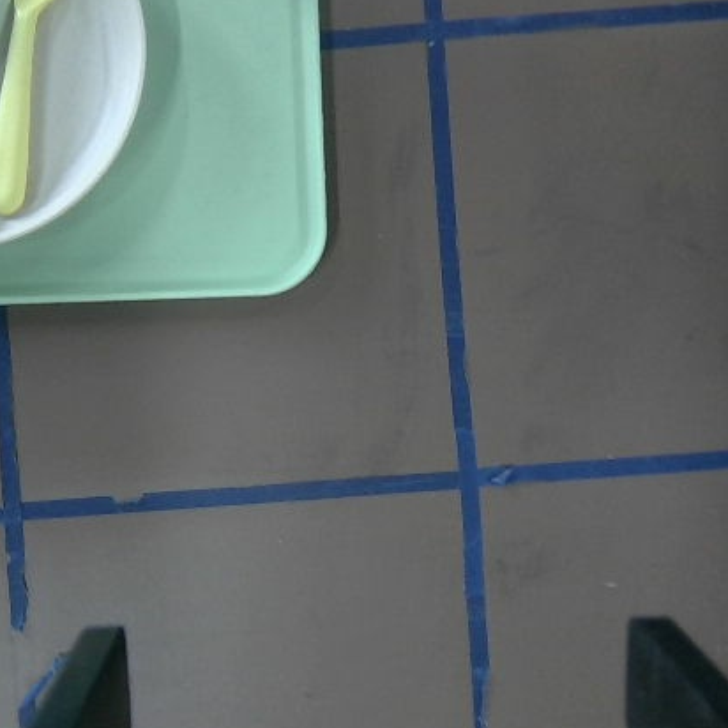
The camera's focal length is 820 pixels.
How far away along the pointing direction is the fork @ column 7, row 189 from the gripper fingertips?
27.3cm ahead.

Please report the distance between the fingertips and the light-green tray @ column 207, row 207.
The fingertips are 31.5cm from the light-green tray @ column 207, row 207.

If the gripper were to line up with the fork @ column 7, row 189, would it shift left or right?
The fork @ column 7, row 189? left.

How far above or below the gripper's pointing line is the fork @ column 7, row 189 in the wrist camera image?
Offset is 11.1cm up.

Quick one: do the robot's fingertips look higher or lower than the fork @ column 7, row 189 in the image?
The robot's fingertips are lower in the image.

